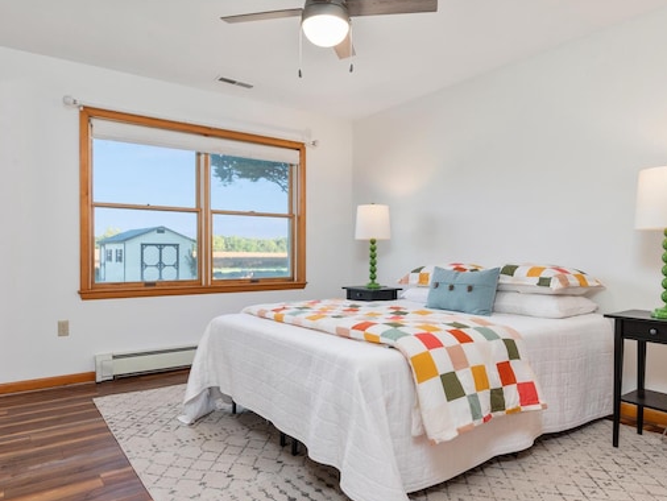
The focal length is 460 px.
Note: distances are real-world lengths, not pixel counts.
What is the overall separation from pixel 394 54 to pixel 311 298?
2496mm

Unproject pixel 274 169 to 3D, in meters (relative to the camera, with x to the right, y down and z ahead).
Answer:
(-0.59, -0.82, 4.73)

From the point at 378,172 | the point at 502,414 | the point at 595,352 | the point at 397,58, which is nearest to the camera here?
the point at 502,414

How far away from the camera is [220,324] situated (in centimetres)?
269

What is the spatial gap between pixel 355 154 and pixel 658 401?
12.0 feet

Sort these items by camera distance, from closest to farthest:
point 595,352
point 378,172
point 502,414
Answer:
point 502,414, point 595,352, point 378,172

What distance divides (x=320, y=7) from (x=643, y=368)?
2584 millimetres

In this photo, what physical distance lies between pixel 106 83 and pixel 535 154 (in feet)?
11.1

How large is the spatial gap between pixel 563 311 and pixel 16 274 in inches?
148

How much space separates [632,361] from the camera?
9.26 feet

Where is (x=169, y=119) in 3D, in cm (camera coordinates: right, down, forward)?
(-140, -112, 401)

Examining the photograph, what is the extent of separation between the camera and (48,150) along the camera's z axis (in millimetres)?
3539

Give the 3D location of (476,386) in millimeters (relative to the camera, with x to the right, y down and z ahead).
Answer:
(597, 569, 1872)

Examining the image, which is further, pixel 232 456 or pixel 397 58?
pixel 397 58

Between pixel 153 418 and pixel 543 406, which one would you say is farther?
pixel 153 418

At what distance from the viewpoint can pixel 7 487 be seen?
1976 mm

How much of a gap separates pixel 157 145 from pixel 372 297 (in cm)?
227

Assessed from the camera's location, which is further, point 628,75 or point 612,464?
point 628,75

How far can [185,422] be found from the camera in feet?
8.85

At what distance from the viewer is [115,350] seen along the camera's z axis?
3762 millimetres

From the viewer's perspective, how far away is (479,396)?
6.12 feet

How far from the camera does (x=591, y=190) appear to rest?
3.01m

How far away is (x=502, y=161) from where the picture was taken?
3571mm
